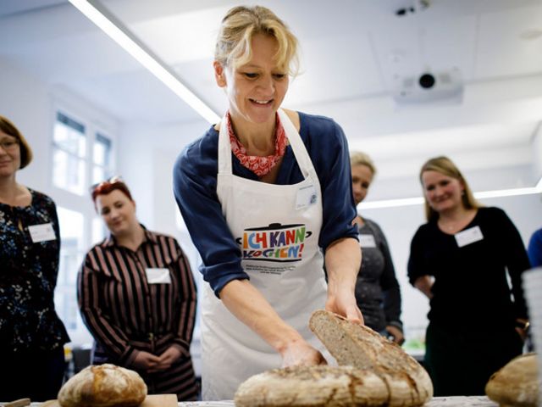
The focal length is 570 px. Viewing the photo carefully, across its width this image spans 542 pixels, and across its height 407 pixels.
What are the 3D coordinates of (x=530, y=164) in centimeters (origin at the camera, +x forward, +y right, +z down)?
(1049, 478, -72)

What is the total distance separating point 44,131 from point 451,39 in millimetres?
4695

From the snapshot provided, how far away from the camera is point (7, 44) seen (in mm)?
5672

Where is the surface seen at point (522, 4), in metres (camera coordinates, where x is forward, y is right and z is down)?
(5.04, 2.22, -1.76)

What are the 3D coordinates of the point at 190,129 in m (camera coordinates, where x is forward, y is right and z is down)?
(8.54, -1.20, -1.11)

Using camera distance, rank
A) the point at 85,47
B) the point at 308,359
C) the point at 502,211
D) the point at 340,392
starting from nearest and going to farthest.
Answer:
the point at 340,392
the point at 308,359
the point at 502,211
the point at 85,47

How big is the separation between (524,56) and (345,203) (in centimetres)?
587

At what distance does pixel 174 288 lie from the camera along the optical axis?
3.23 m

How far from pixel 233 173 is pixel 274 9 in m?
3.66

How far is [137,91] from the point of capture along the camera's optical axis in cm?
741

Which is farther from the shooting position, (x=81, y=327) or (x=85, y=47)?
(x=81, y=327)

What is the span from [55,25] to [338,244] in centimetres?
453

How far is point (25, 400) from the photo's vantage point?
1.39 meters

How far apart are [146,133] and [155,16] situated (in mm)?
3860

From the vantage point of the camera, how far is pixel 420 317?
37.4ft

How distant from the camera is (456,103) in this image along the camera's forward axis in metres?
7.02

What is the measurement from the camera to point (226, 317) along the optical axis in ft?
5.88

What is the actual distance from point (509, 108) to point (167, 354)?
6.29 metres

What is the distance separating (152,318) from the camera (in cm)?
311

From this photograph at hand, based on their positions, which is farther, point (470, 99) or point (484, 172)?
point (484, 172)

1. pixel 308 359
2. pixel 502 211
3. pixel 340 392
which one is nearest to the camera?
pixel 340 392

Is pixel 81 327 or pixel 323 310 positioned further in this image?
pixel 81 327

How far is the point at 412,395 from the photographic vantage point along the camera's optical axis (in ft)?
3.37
